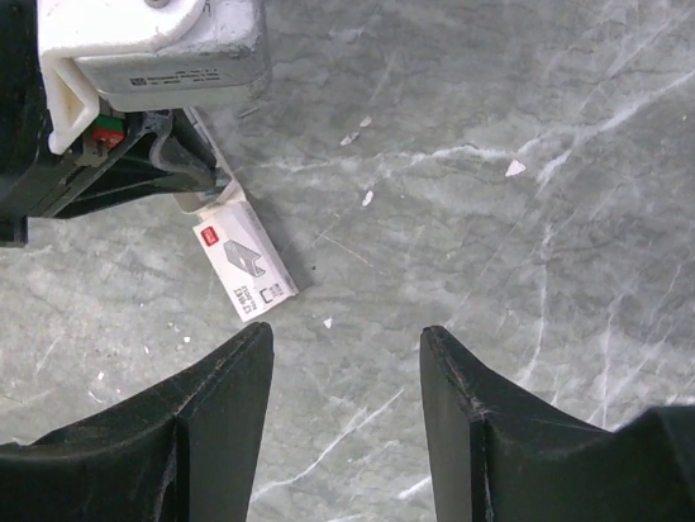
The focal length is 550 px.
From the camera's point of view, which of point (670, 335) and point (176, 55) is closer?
point (176, 55)

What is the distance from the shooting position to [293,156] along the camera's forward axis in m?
0.290

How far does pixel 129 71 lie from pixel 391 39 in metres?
0.188

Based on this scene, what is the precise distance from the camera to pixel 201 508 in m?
0.086

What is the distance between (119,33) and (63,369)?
0.258 meters

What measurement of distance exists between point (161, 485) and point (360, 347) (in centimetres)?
21.9

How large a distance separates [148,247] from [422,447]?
182mm

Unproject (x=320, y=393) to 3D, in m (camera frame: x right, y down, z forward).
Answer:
(-0.014, 0.070, 0.291)

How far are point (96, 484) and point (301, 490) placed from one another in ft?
0.856

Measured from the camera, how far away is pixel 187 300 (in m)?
0.302

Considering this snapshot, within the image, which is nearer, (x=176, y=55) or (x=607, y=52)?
(x=176, y=55)

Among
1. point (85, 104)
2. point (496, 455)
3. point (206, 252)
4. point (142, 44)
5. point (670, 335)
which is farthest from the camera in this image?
point (206, 252)

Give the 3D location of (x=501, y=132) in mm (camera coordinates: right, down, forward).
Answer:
(77, -64, 271)

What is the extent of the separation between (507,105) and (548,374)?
0.135 meters

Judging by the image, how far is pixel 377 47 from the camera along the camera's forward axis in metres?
0.280

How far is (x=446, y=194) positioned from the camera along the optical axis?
0.277m

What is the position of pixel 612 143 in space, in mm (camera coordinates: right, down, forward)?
(129, -57, 262)

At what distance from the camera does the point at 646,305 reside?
0.262 m

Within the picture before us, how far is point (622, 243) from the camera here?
263mm

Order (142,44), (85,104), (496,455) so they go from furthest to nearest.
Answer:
(85,104), (142,44), (496,455)

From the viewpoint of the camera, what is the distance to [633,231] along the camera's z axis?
26.2 centimetres

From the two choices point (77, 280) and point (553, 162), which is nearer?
point (553, 162)

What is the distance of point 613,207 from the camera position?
0.863ft
